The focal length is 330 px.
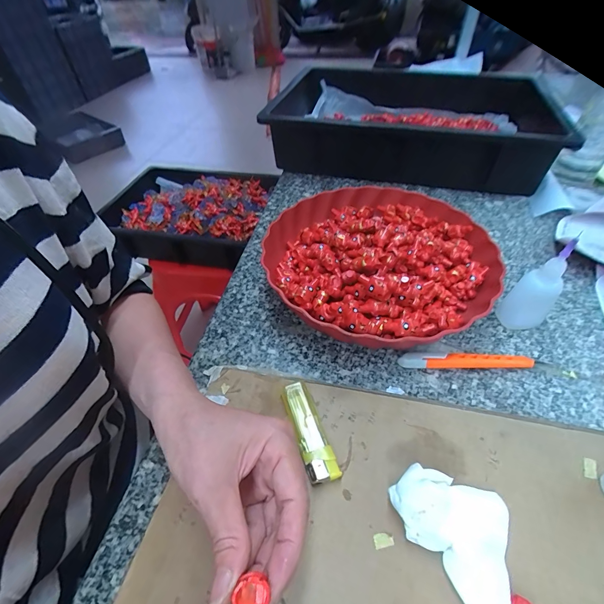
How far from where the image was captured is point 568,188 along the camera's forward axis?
506mm

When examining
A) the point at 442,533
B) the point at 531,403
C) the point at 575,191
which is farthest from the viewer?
the point at 575,191

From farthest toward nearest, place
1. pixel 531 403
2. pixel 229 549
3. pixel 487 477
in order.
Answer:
pixel 531 403 > pixel 487 477 > pixel 229 549

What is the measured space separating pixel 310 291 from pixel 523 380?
210 millimetres

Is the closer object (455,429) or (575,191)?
(455,429)

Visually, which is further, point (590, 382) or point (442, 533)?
point (590, 382)

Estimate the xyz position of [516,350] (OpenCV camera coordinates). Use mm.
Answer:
(209, 48, 319)

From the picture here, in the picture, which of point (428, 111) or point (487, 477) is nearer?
point (487, 477)

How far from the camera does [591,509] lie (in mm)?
226

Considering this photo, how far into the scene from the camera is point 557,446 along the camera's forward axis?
0.250m

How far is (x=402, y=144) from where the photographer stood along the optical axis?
464 mm

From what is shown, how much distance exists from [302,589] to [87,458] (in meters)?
0.187

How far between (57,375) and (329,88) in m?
0.750

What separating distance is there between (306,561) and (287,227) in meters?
0.325

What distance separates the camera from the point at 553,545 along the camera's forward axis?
0.212 meters

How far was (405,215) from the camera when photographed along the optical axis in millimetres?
424

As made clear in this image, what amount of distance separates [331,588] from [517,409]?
0.663 feet

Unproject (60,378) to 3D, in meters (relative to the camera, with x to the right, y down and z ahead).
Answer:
(-0.139, 0.044, 0.189)

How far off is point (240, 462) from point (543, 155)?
22.28 inches

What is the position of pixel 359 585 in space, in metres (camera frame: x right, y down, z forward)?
(0.035, 0.174, 0.201)

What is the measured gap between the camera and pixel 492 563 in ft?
0.655

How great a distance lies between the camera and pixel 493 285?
1.063ft

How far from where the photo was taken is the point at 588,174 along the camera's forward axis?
48.8 cm
